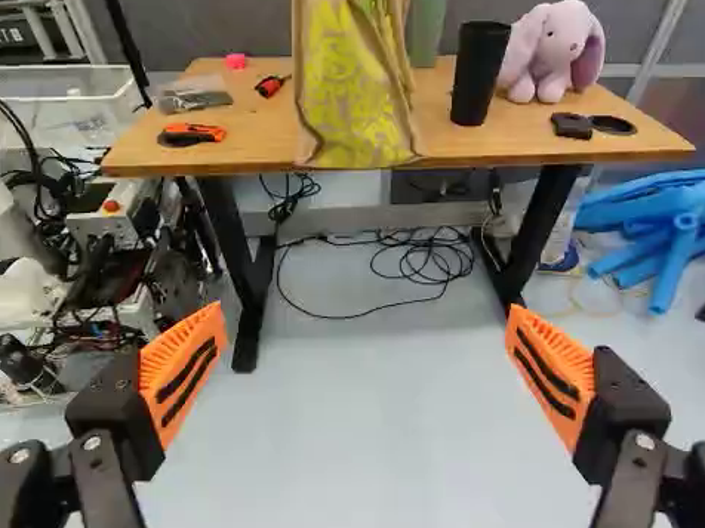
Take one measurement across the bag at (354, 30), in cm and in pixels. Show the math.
Actual span ≈ 15.4 cm
Endpoints: (292, 29), (401, 32)
Span in the image = sqrt((401 - 292)^2 + (32 - 29)^2) = 109 px
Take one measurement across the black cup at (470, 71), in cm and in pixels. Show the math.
Actual span ≈ 6.8 cm
Endpoints: (456, 70), (496, 75)
Span in the image = sqrt((496 - 456)^2 + (75 - 70)^2) = 40 px
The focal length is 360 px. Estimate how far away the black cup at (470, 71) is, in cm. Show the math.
Distance from the camera = focal length * actual span / span in the image = 360 * 6.8 / 40 = 61.2 cm
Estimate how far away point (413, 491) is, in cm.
80.9
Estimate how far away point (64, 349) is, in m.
0.94
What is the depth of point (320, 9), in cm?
43.6
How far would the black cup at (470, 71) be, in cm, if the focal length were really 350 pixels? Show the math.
Distance from the camera = focal length * actual span / span in the image = 350 * 6.8 / 40 = 59.5 cm
